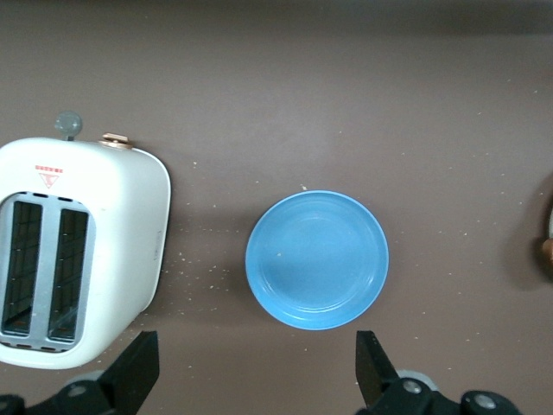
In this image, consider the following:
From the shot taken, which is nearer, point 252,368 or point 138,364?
point 138,364

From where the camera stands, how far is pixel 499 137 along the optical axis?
483mm

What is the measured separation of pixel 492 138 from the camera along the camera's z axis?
1.584 feet

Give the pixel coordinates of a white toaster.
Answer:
(82, 251)

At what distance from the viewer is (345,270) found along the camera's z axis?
48.5 centimetres

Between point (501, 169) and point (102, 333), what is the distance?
55.7 centimetres

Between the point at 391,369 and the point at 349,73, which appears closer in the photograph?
the point at 391,369

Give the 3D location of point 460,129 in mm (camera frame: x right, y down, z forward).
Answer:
(260, -118, 478)

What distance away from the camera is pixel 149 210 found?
1.221ft

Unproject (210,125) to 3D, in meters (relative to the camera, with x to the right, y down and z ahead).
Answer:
(-0.094, -0.117, 0.456)

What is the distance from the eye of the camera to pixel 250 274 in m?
0.461

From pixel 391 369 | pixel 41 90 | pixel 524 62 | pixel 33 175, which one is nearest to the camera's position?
pixel 391 369

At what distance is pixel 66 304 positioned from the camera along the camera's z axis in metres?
0.339

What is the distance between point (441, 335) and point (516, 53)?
42.6 cm

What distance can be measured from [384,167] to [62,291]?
16.55 inches

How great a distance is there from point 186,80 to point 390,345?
0.488 meters

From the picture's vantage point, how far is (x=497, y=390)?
1.750 ft

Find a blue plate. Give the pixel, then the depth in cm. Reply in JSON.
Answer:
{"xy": [316, 259], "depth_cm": 48.2}

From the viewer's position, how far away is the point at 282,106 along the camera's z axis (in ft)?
1.507
